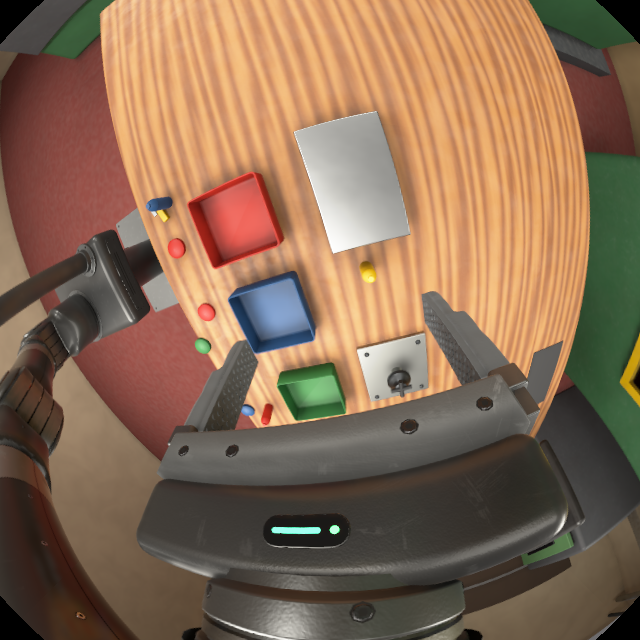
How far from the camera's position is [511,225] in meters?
0.411

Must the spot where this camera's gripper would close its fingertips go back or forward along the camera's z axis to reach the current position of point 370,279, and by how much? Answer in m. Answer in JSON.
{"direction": "forward", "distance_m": 0.267}

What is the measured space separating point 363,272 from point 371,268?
0.016 metres

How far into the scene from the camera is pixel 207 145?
1.214 ft

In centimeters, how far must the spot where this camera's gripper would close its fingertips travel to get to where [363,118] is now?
36.0

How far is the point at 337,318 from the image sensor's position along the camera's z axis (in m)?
0.539

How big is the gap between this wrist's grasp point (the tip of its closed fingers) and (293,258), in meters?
0.354

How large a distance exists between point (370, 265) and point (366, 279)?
0.039 m

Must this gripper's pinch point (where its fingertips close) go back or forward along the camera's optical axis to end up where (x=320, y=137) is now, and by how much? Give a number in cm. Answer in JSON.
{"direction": "forward", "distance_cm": 17.2}

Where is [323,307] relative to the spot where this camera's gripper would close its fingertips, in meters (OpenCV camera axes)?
(-0.001, -0.033, 0.374)

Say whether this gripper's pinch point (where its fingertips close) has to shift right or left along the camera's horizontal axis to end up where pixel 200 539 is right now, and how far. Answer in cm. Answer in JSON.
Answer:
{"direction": "left", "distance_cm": 3.7}

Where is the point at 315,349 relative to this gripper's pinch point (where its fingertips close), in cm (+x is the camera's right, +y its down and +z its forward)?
(-1.9, 6.1, 42.6)

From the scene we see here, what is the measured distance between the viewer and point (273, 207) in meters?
0.427

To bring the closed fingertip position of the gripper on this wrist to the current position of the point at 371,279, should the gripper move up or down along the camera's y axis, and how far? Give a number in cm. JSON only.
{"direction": "up", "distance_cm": 7.5}

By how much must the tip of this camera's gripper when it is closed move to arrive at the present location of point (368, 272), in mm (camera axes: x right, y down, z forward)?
(74, -88, 270)

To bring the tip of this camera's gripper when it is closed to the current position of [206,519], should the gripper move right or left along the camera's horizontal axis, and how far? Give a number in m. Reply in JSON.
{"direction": "left", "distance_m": 0.037}

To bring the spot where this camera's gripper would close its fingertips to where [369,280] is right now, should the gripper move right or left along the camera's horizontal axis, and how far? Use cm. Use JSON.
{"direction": "right", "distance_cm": 7.5}

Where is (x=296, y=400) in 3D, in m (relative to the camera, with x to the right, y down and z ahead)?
(-0.063, 0.217, 0.662)

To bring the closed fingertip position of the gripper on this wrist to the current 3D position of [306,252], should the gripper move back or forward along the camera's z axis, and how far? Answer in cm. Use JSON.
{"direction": "forward", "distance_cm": 31.9}

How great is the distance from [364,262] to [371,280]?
63mm
